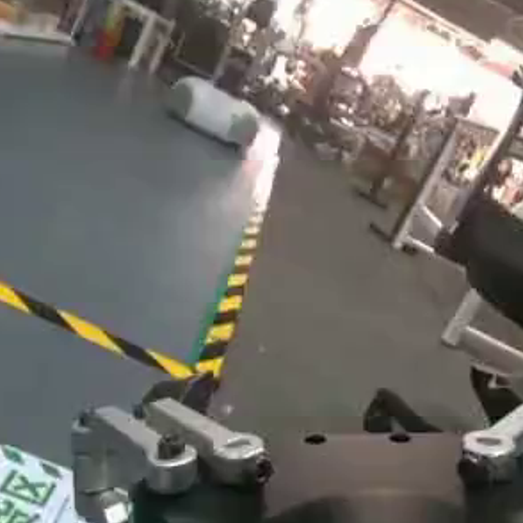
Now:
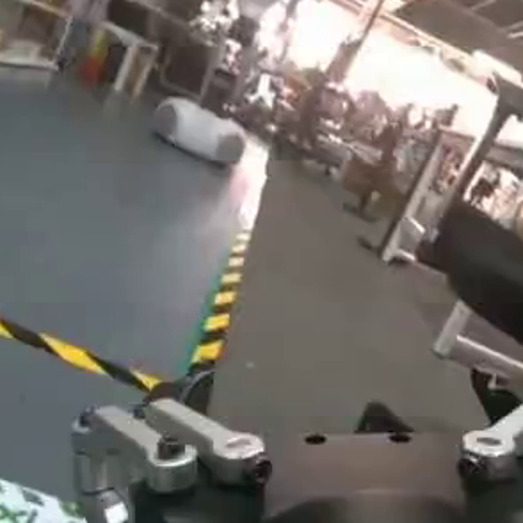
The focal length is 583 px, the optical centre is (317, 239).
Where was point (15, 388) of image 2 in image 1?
[33, 362]
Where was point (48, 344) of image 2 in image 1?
[66, 320]
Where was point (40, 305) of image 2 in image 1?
[57, 280]
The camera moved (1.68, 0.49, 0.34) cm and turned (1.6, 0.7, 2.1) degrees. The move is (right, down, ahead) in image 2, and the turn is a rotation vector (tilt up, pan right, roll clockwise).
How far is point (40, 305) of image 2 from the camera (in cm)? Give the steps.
Same point in image 1: (57, 280)
Lens distortion: small
Corrected for the turn = (57, 280) rotated by (-1.6, -0.7, -2.1) degrees = (50, 306)
Shift in x = 50 − 40 = 10 px
Pixels from centre = 50 − 317 = -267 px
Depth = (focal length × move right − pixels from centre × move ahead) / shift = (583 × 1.68 − (-267) × 0.34) / 10 = (979.44 − (-90.78)) / 10 = 1070.22 / 10 = 107.0 cm
